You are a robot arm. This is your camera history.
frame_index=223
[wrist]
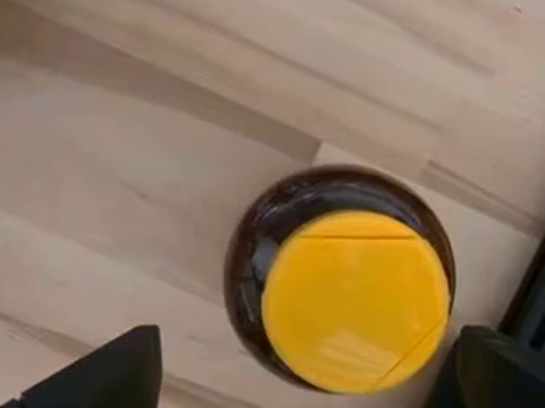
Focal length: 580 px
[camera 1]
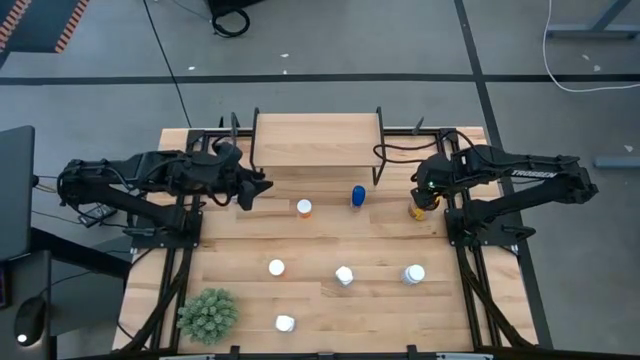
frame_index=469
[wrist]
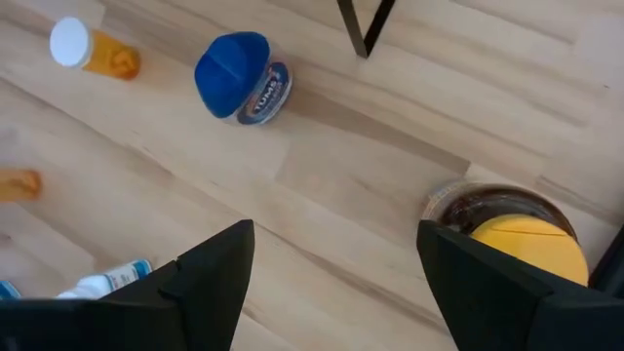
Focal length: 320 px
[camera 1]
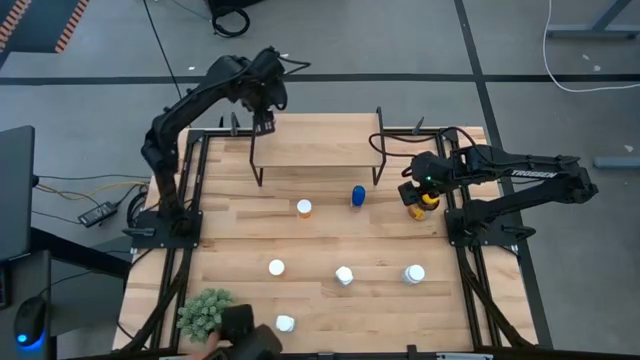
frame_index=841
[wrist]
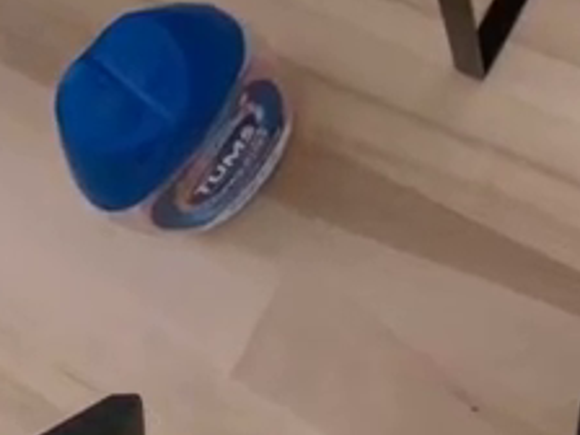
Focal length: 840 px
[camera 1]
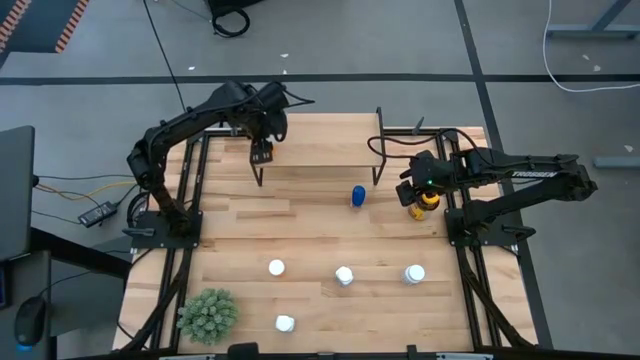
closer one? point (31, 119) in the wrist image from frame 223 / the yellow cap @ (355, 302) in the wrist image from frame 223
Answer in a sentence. Comparing point (31, 119) in the wrist image from frame 223 and the yellow cap @ (355, 302) in the wrist image from frame 223, the smaller distance from the camera belongs to the yellow cap @ (355, 302) in the wrist image from frame 223.
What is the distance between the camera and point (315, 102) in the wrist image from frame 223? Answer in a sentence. The camera sees point (315, 102) in the wrist image from frame 223 at a depth of 277 millimetres.
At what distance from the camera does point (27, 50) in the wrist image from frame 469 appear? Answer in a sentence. The depth of point (27, 50) in the wrist image from frame 469 is 392 millimetres.
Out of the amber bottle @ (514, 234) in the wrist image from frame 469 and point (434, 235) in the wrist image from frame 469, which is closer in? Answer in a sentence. Between the amber bottle @ (514, 234) in the wrist image from frame 469 and point (434, 235) in the wrist image from frame 469, the one that comes first in depth is point (434, 235) in the wrist image from frame 469.
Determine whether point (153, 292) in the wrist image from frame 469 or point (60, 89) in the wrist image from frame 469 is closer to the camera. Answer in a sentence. Between point (153, 292) in the wrist image from frame 469 and point (60, 89) in the wrist image from frame 469, the one that comes first in depth is point (153, 292) in the wrist image from frame 469.
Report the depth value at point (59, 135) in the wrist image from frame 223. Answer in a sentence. Along the camera's viewing axis, point (59, 135) in the wrist image from frame 223 is 275 millimetres out.
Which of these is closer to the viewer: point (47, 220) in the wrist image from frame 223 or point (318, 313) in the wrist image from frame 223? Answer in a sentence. Of point (47, 220) in the wrist image from frame 223 and point (318, 313) in the wrist image from frame 223, nearest the camera position is point (318, 313) in the wrist image from frame 223.
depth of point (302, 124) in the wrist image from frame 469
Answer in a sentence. Measured from the camera, point (302, 124) in the wrist image from frame 469 is 303 millimetres away.
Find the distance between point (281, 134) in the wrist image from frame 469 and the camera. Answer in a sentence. The depth of point (281, 134) in the wrist image from frame 469 is 309 millimetres.
